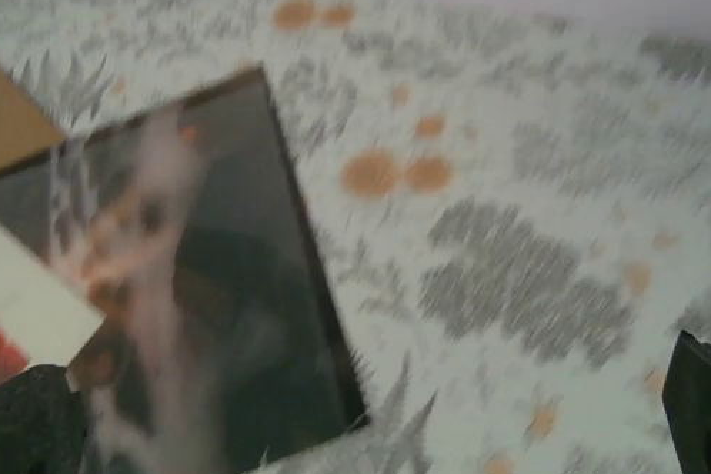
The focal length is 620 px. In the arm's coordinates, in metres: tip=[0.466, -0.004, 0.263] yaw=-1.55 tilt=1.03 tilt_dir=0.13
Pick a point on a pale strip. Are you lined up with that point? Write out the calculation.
Pale strip: at (27, 303)
Spot straight below the gripper: below the image
Error right in the image ≈ -0.304 m
Error up in the image ≈ 0.137 m
Image right, in the arm's axes = (cos(yaw), sin(yaw)) = (cos(-1.55), sin(-1.55)) = (0.021, -1.000)
Image up, in the arm's axes = (-sin(yaw), cos(yaw)) = (1.000, 0.021)
Move = error right * image right + error up * image up = -0.304 * (0.021, -1.000) + 0.137 * (1.000, 0.021) = (0.131, 0.307) m
New position = tip + move = (0.466, -0.004) + (0.131, 0.307) = (0.597, 0.303) m
Length of the move = sqrt(0.131^2 + 0.307^2) = 0.334 m
Lined up (within 0.02 m)? 0.334 >= 0.02, so no
